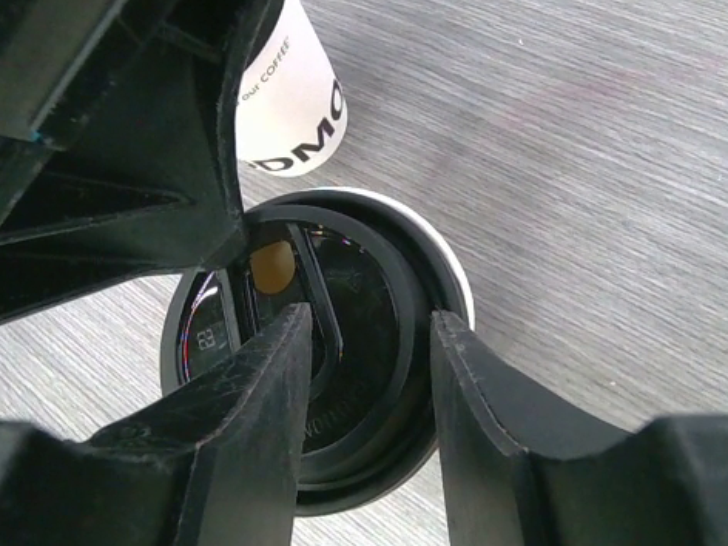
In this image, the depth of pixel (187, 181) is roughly 11.9 centimetres.
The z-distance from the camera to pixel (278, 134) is 26.6 centimetres.
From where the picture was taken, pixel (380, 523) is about 26.5 centimetres away.
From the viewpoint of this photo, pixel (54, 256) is 11.8 centimetres away.
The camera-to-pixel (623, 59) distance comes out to 27.4 centimetres.
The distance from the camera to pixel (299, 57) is 24.2 centimetres.
